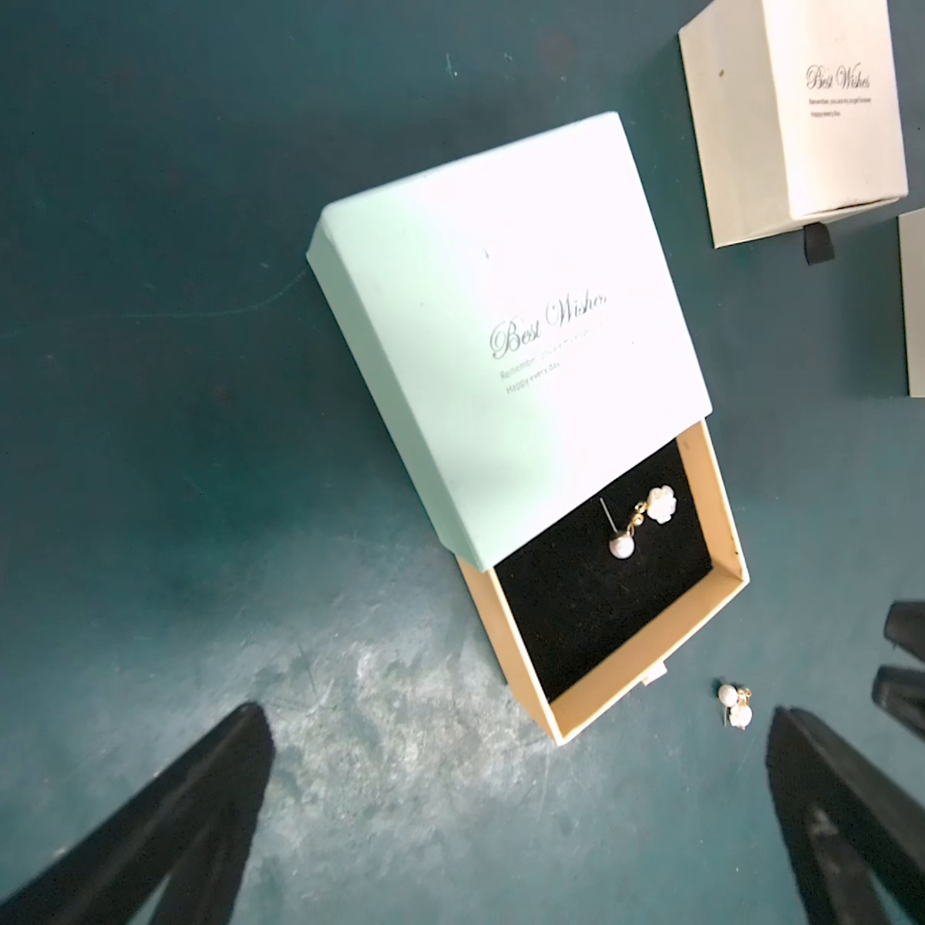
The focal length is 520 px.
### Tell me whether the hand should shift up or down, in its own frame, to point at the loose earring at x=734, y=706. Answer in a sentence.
In the gripper's frame, the vertical direction toward the loose earring at x=734, y=706 is down.

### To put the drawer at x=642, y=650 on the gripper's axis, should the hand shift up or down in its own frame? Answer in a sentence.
In the end effector's frame, pointing straight at the drawer at x=642, y=650 requires the gripper to move down.

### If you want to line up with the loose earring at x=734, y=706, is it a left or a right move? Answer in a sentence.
I'm going with right.

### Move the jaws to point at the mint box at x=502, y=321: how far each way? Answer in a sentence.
Move 5 millimetres to the left and 57 millimetres up.

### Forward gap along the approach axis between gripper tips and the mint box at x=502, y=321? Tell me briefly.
Looks like 67 millimetres.

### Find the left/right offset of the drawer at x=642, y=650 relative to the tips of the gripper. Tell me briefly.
Estimate: 41 millimetres to the right.

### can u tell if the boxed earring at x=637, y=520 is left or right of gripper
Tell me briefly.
Right, I think.

